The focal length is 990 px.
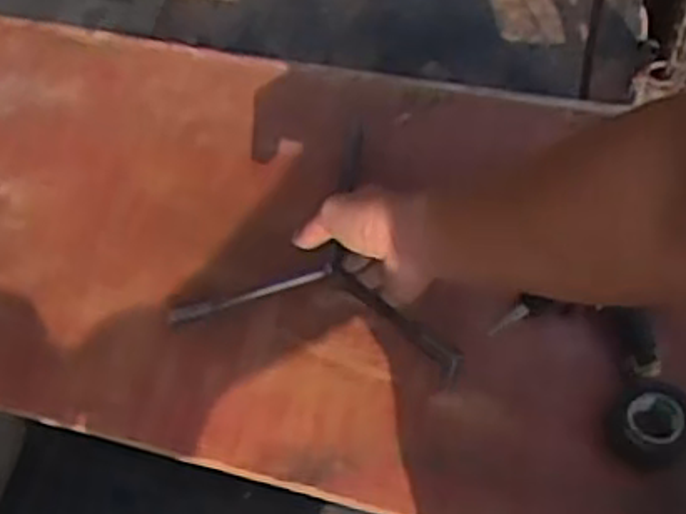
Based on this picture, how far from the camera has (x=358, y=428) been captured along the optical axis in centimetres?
73.2

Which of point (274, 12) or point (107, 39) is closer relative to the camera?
point (107, 39)

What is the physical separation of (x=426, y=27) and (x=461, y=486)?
1.948 ft

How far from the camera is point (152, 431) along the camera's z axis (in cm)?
73.9

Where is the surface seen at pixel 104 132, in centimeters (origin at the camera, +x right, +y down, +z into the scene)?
(-21.1, -11.0, 86.4)

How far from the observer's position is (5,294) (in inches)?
31.51

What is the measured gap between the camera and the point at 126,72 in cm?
90.2

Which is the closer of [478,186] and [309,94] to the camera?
[478,186]

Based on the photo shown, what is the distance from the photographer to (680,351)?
0.721m

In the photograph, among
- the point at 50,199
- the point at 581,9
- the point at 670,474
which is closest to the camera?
the point at 670,474

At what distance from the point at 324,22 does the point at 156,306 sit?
0.482m

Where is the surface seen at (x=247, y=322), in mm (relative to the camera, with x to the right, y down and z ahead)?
(-74, 51, 758)

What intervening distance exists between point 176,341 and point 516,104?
35.1 cm

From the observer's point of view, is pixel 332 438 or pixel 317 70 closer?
pixel 332 438

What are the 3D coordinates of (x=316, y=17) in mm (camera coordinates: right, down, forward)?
(-31, -270, 1120)

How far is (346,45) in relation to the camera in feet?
3.773

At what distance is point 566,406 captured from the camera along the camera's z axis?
28.07 inches

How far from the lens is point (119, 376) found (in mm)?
754

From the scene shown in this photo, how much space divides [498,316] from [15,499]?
1.955 ft

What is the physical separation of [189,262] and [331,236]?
18.9 cm

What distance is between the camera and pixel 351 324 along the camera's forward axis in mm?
776

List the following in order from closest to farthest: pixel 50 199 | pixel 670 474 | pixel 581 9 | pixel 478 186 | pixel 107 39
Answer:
pixel 478 186 → pixel 670 474 → pixel 50 199 → pixel 107 39 → pixel 581 9

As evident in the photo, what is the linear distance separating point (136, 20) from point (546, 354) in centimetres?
125.2
